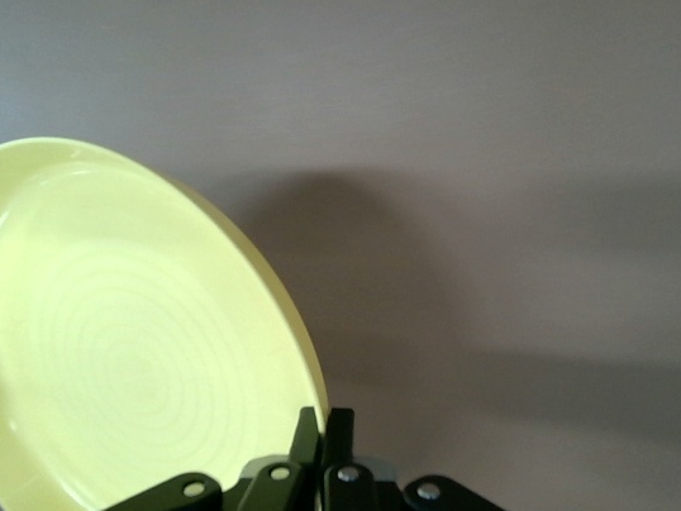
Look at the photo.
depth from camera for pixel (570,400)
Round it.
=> Maybe 22 cm.
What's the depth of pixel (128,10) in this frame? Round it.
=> I'd say 27 cm.
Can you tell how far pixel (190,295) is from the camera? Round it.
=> 17 cm.
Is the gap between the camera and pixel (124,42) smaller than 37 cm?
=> yes
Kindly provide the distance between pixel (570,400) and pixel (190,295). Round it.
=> Straight line: 17 cm.
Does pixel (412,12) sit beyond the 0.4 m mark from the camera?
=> no
